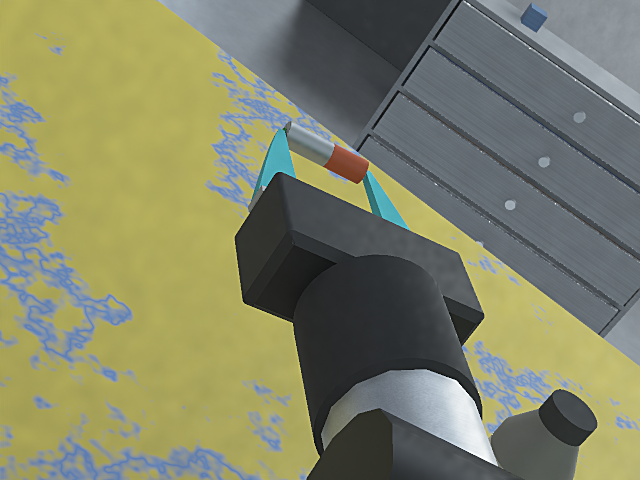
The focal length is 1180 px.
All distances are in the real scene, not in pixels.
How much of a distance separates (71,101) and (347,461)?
50.8 centimetres

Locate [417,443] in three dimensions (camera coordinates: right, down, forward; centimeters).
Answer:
(3.1, 6.5, 38.1)

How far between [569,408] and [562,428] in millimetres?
14

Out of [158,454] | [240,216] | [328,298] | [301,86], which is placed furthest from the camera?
[301,86]

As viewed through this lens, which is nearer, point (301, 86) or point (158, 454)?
point (158, 454)

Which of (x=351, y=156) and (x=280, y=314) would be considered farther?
(x=351, y=156)

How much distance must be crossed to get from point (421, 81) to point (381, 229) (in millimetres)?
2171

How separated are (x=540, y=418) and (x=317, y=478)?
25.9 cm

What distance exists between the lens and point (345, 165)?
0.643 m

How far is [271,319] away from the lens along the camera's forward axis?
0.765 meters

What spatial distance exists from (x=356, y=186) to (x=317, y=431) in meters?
0.542

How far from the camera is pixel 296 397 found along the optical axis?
0.715 m

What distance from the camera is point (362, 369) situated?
445mm

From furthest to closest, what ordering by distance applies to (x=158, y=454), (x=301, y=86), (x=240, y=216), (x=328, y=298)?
1. (x=301, y=86)
2. (x=240, y=216)
3. (x=158, y=454)
4. (x=328, y=298)

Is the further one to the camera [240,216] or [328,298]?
[240,216]

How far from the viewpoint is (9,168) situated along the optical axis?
0.738 meters

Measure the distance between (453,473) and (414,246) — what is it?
0.190 m

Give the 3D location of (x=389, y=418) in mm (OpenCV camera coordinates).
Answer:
(23, 59, 389)

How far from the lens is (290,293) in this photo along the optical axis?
512 mm

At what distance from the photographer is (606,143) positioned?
262.2 centimetres

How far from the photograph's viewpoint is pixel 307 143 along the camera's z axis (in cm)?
63.6

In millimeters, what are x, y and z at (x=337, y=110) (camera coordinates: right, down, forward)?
(51, -380, 3476)

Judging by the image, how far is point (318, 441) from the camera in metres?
0.460
